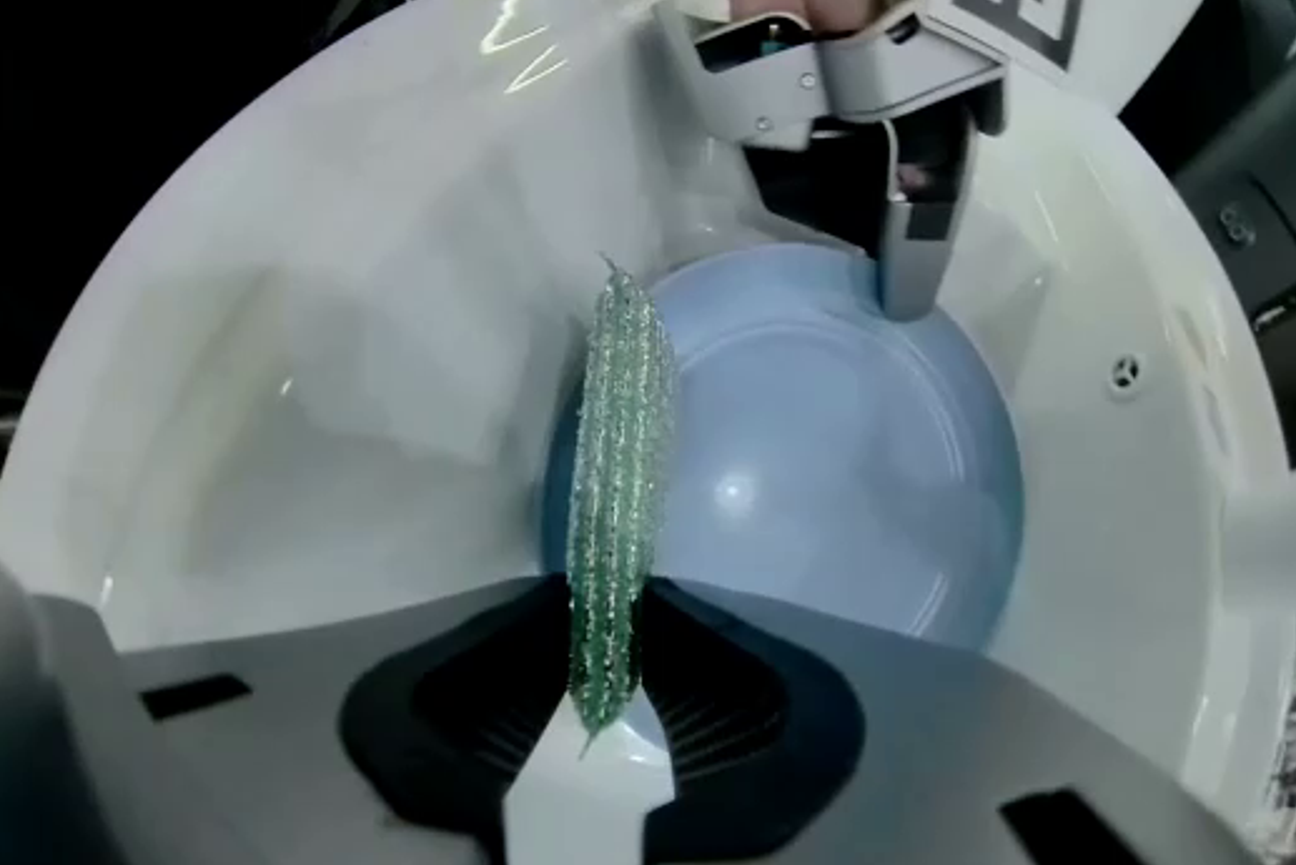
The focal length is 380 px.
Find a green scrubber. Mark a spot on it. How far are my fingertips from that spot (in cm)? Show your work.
Where the fingertips would meet: pixel (592, 572), depth ≈ 10.7 cm
Green scrubber: pixel (617, 497), depth ≈ 9.9 cm
Ahead = object depth - fingertip depth = 9.9 - 10.7 = -0.8 cm
Right of the fingertips ≈ 0.7 cm
Down from the fingertips ≈ -2.6 cm
Total distance = √(ahead² + right² + down²) = √((-0.8)² + 0.7² + (-2.6)²) = 2.8 cm
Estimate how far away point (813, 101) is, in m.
0.108
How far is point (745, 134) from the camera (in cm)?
12.4
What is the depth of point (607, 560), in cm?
9.5
